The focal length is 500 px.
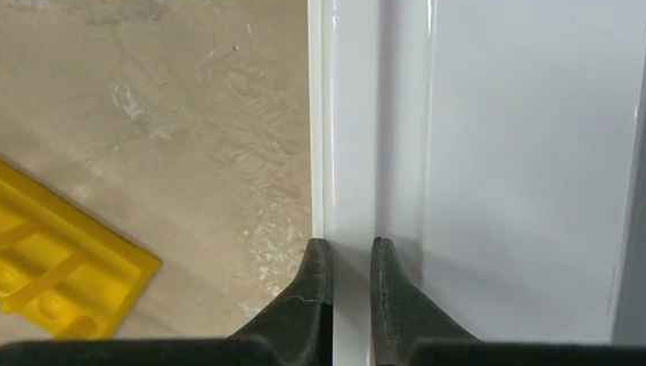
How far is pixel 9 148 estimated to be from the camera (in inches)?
12.22

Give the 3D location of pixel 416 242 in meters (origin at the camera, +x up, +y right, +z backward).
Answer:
(-0.018, 0.029, -0.152)

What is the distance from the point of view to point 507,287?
0.154 m

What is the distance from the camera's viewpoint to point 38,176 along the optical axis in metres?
0.313

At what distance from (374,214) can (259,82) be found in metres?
0.172

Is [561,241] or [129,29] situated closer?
[561,241]

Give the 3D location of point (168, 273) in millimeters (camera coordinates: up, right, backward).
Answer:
(-57, -98, -321)

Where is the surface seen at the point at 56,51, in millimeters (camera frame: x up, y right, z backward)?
(75, -152, -295)

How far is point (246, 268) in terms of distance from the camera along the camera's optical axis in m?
0.317

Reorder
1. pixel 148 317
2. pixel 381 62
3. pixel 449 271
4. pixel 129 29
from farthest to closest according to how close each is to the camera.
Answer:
pixel 148 317, pixel 129 29, pixel 449 271, pixel 381 62

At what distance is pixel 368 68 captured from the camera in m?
0.134

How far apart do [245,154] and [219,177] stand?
22 millimetres

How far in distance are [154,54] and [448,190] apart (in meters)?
0.210

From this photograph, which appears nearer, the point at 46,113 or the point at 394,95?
the point at 394,95

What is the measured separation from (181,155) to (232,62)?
64 millimetres

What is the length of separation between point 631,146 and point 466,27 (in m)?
0.062

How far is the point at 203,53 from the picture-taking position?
0.950ft

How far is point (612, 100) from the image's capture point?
0.466 ft

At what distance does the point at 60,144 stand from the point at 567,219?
284mm

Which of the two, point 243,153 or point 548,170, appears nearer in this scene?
point 548,170

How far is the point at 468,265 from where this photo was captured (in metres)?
0.153

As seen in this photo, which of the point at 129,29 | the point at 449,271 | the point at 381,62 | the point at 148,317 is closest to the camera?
the point at 381,62

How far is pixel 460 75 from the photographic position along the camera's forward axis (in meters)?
0.143
